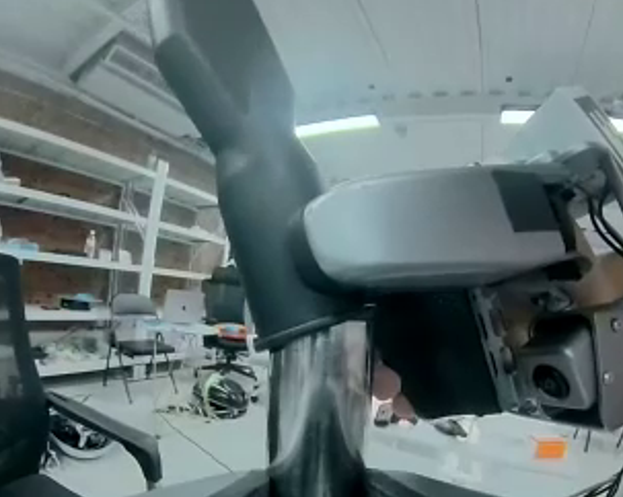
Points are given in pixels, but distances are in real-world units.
how far the spot at column 434, row 161 from the spot at column 81, row 298
Reply in plain English.
Answer:
Approximately 4.42 metres.
Is the spot at column 223, row 413 further away from the camera than the spot at column 295, row 68?
Answer:
no
Is the spot at column 81, row 298 nearer to the camera than the spot at column 434, row 161, or the other way round? Reply in plain English.
Answer:
I'd say the spot at column 81, row 298.
Please verify whether the lens is less than 1 metre from the spot at column 130, row 405.
Answer:
no
Find the distance between the spot at column 124, row 405 and the camera. Reply in plain English.
Answer:
About 1.93 metres from the camera.
Please compute the straight-line distance between the spot at column 124, row 405 and the spot at column 295, row 68. Reply in plain English.
Answer:
Estimated: 3.23 metres.
Tell me if the spot at column 48, row 366 is nearer to the camera than 1.1 metres.
Answer:
no
